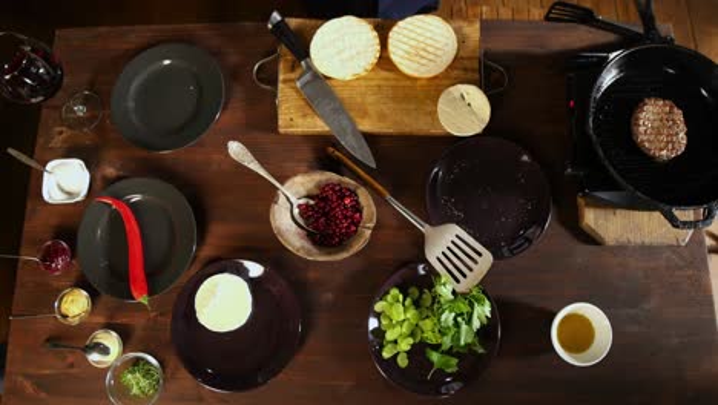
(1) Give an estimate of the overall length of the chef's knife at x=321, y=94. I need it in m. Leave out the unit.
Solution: 0.31
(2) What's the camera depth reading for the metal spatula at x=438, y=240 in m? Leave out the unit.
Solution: 1.32
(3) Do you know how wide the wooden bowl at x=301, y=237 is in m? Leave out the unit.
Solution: 0.17
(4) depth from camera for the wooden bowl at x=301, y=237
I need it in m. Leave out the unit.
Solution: 1.35
